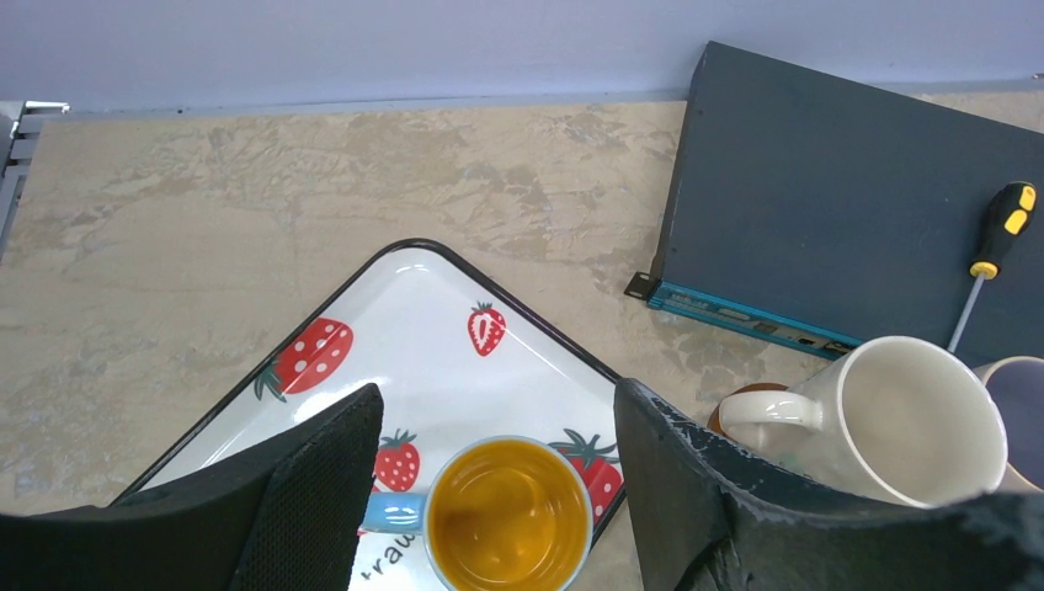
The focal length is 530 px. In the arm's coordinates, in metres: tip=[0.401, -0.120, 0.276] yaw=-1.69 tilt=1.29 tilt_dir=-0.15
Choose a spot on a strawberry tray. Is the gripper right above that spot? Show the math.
Strawberry tray: at (422, 329)
Where the gripper would land: (485, 493)
Error right in the picture: about -0.054 m
Error up in the picture: about 0.123 m
Picture right, in the arm's axes = (cos(yaw), sin(yaw)) = (cos(-1.69), sin(-1.69)) = (-0.119, -0.993)
Picture up, in the arm's axes = (-sin(yaw), cos(yaw)) = (0.993, -0.119)
Move = error right * picture right + error up * picture up = -0.054 * (-0.119, -0.993) + 0.123 * (0.993, -0.119) = (0.129, 0.039) m
New position = tip + move = (0.401, -0.120) + (0.129, 0.039) = (0.530, -0.081) m
Length of the move = sqrt(0.129^2 + 0.039^2) = 0.135 m
Lined up (within 0.02 m)? 0.135 >= 0.02, so no
